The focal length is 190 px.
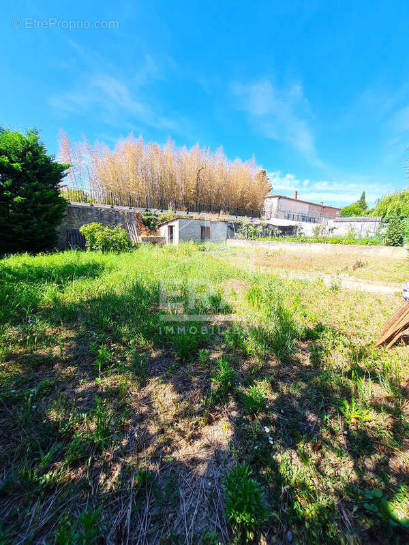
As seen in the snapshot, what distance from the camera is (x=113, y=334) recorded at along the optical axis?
7.69 ft

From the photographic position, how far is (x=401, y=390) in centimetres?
155

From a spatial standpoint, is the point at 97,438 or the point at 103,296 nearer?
the point at 97,438

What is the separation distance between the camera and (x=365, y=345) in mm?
2096

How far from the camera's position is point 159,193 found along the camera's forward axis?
18.4 m

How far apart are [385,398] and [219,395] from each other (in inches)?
50.7

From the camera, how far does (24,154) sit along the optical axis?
7.14 meters

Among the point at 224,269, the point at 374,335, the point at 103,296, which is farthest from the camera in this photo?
the point at 224,269

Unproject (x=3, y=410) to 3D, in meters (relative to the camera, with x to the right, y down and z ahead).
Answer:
(-1.46, 1.01, 1.41)

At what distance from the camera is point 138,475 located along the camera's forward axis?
1088 millimetres

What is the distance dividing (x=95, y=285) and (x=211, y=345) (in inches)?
109

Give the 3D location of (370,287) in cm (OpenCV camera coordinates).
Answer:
(357, 33, 415)

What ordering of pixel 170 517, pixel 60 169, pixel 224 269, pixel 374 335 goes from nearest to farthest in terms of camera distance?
1. pixel 170 517
2. pixel 374 335
3. pixel 224 269
4. pixel 60 169

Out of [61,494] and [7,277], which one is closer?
[61,494]

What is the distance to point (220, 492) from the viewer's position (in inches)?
41.4

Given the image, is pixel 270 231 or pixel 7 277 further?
pixel 270 231

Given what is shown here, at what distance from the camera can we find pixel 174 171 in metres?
18.5

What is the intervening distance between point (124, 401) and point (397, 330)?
8.78 ft

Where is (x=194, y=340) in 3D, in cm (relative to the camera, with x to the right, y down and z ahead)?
(-11, 76, 215)

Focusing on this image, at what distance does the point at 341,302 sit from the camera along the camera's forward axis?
3262 millimetres

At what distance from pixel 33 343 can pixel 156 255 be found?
514 cm

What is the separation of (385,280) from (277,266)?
2.78m

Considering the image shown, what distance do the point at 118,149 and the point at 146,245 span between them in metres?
11.5
